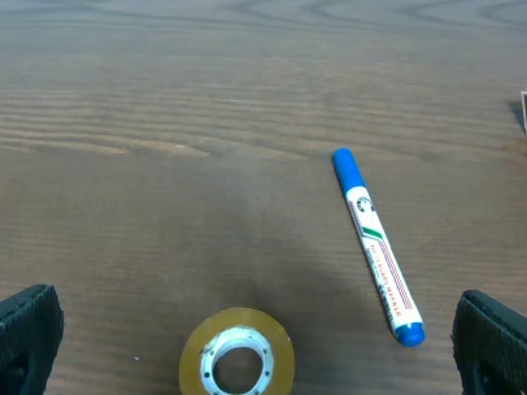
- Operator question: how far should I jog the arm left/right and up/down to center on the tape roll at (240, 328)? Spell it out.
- left one centimetre / down ten centimetres
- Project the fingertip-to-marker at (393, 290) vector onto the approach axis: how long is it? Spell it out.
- eleven centimetres
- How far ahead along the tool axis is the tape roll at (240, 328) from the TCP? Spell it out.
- nine centimetres
